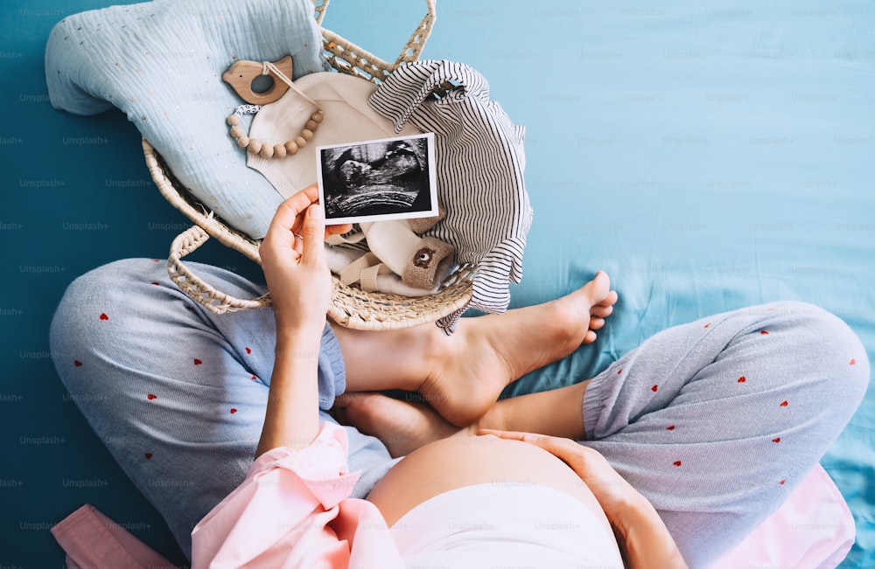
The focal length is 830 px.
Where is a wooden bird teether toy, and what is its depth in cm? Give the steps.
Pixel: (250, 73)
Edge pixels: (222, 79), (290, 76)
Size in the image = √((290 − 222)² + (79 − 76)²) = 68 px
Actual size ≈ 8.0 cm
Depth = focal length × actual size / size in the image = 830 × 8.0 / 68 = 97.6 cm
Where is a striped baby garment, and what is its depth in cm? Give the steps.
Pixel: (468, 170)
Edge pixels: (431, 60), (505, 309)
Size in the image = √((505 − 431)² + (309 − 60)²) = 260 px
Actual size ≈ 29.3 cm
Depth = focal length × actual size / size in the image = 830 × 29.3 / 260 = 93.5 cm
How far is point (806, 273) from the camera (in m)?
1.080
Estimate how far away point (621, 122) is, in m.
1.135
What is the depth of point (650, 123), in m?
1.135
